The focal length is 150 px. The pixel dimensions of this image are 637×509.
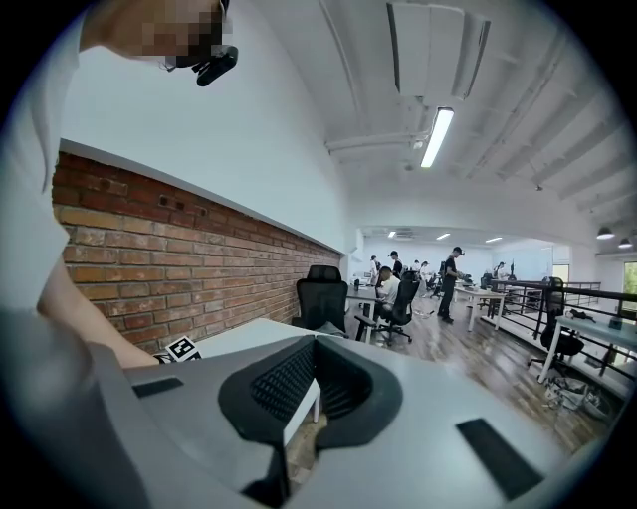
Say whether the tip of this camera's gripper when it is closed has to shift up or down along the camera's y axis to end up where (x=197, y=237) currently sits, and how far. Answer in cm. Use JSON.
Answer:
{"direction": "up", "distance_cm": 14.9}

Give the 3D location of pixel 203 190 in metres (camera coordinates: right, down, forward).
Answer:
(-0.454, -0.268, 0.480)

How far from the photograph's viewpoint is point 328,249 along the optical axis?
7.573ft

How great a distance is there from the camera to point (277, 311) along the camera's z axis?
1180 mm

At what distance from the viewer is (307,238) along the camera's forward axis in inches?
58.55

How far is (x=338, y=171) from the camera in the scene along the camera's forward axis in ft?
7.616

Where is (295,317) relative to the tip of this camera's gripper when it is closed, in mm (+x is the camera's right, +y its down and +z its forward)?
(-222, 528, 1291)

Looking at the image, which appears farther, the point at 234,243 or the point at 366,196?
the point at 366,196

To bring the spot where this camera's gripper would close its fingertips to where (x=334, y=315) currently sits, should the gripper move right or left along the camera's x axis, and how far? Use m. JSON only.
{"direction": "right", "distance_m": 0.159}

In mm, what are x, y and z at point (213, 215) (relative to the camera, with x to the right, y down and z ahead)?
(-521, -213, 644)

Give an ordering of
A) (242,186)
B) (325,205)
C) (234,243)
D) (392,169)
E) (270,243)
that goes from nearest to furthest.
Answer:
(242,186), (234,243), (270,243), (325,205), (392,169)

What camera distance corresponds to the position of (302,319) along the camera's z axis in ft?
4.242

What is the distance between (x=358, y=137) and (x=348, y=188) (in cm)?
160.8

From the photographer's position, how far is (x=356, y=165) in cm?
246.0

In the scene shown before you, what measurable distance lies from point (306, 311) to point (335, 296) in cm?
31.1

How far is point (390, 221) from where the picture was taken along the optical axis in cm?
283.9

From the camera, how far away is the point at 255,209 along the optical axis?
73.9 centimetres

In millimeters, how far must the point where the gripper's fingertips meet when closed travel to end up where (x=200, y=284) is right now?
742

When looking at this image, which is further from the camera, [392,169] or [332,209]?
[392,169]

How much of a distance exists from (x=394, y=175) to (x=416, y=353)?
10.350ft

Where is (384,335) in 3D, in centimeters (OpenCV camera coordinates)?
(111.3, 131.0, 225.9)

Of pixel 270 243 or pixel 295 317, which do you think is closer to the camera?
pixel 270 243

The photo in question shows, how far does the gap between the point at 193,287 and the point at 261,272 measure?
47.1 cm

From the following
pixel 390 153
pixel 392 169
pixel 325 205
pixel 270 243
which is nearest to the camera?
pixel 270 243

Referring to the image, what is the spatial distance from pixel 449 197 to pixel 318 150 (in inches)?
111.07

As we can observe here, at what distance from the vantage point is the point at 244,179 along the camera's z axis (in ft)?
2.117

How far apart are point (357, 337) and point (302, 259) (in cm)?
91.8
